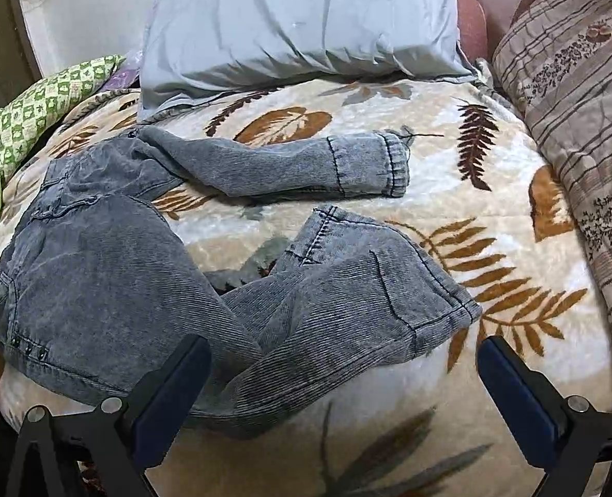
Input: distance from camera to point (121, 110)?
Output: The camera is 59.7 centimetres from point (121, 110).
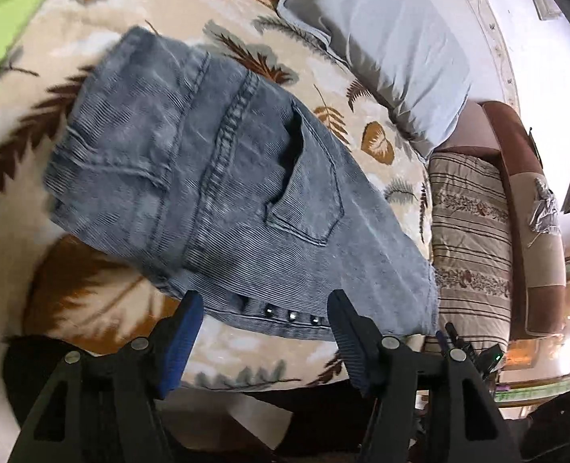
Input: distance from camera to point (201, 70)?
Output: The camera is 13.8 centimetres from point (201, 70).
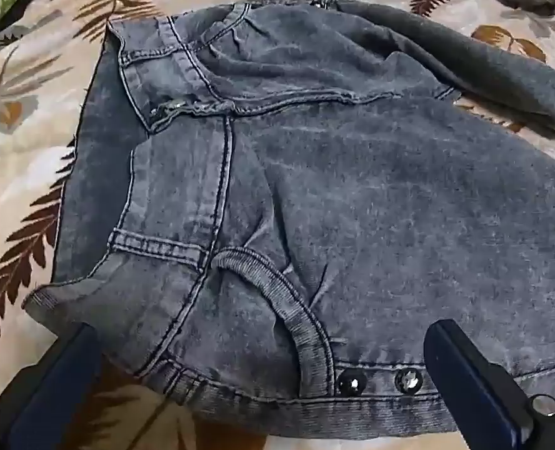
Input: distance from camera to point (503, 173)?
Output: The camera is 23.3 centimetres from point (503, 173).
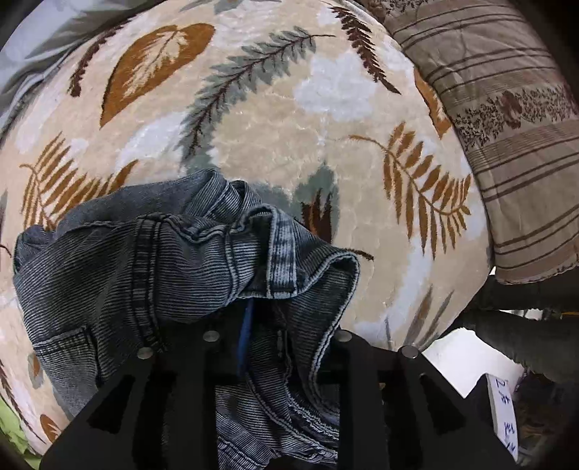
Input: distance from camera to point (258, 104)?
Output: The camera is 17.1 centimetres from point (258, 104).
